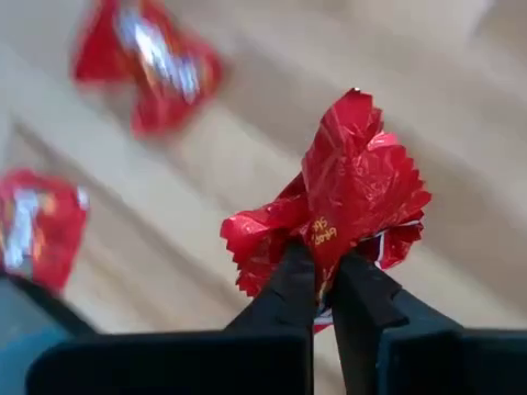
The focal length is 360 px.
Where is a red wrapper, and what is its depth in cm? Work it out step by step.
Location: (30, 237)
Endpoints: (18, 275), (46, 176)
Size in pixels = sqrt((46 - 18)^2 + (275 - 176)^2) = 103 px
True size ≈ 7.2 cm
Depth = focal length * true size / size in pixels = 360 * 7.2 / 103 = 25.2 cm
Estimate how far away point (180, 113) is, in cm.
20.5
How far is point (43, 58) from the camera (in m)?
0.23
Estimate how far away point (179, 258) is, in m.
0.23
